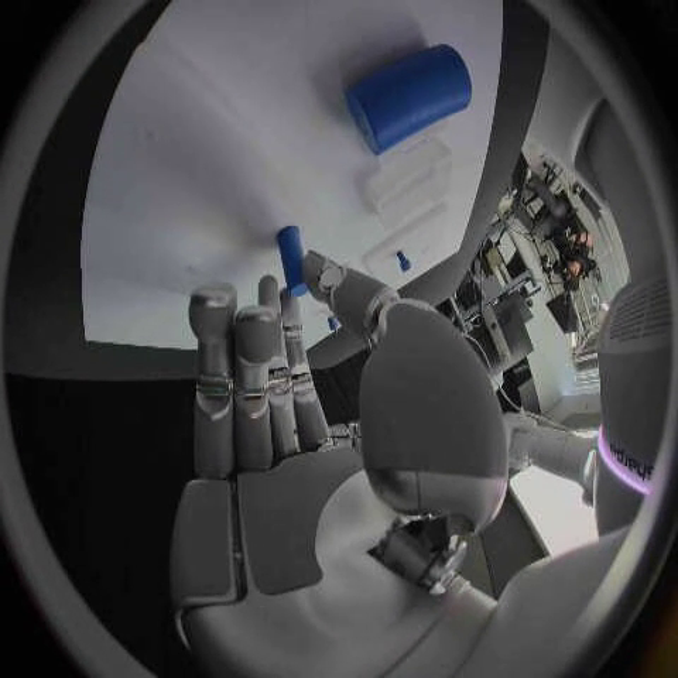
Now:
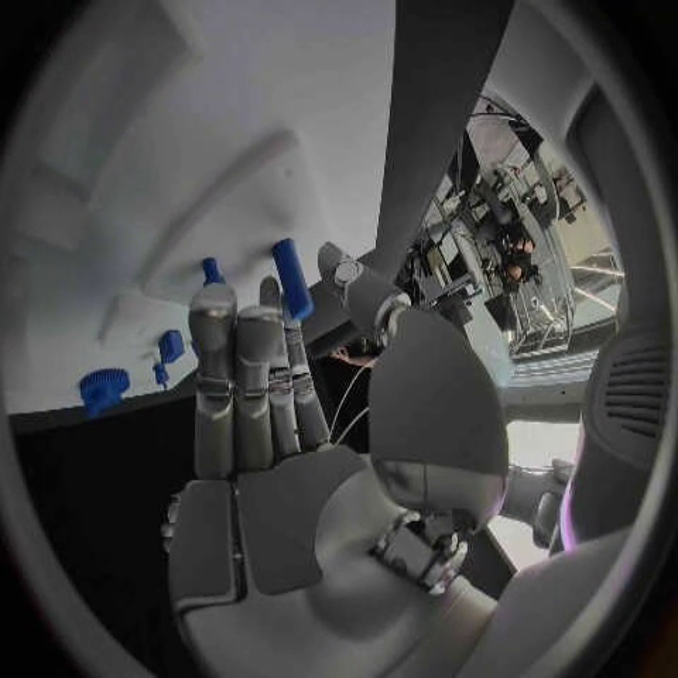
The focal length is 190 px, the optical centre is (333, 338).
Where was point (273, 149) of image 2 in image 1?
[437, 209]
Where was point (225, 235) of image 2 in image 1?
[409, 240]
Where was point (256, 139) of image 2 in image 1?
[434, 205]
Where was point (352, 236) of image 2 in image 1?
[449, 244]
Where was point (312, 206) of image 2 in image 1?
[440, 230]
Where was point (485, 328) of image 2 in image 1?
[546, 330]
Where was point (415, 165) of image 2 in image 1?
[484, 205]
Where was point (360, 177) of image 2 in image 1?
[460, 216]
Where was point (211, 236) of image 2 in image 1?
[405, 240]
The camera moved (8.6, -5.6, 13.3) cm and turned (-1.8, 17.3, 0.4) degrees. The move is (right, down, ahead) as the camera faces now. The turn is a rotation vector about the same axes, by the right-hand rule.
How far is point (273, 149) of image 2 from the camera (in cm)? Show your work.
Same point in image 1: (437, 209)
Lens distortion: too large to triangulate
Estimated depth ≈ 6.5 cm
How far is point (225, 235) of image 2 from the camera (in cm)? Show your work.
Same point in image 1: (409, 240)
Lens distortion: too large to triangulate
Estimated depth ≈ 8.9 cm
